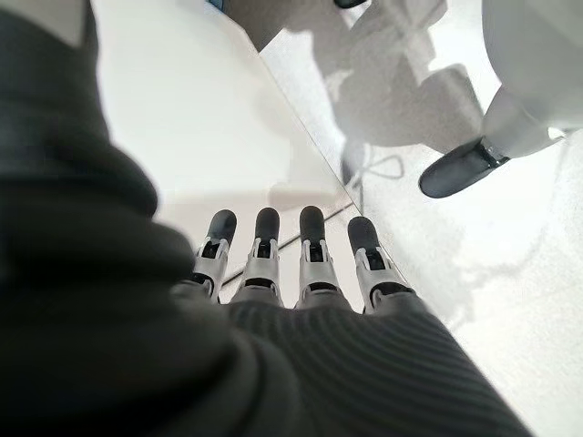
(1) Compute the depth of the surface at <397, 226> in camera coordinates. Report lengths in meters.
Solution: 0.526 meters.
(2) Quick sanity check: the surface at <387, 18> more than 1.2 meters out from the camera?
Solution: No.
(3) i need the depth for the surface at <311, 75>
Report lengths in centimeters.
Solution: 56.4 centimeters.
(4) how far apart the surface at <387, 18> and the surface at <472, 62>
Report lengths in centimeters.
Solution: 16.6 centimeters.
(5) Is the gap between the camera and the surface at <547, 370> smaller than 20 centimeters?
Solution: No.
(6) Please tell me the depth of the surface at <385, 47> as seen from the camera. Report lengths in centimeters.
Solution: 49.5 centimeters.
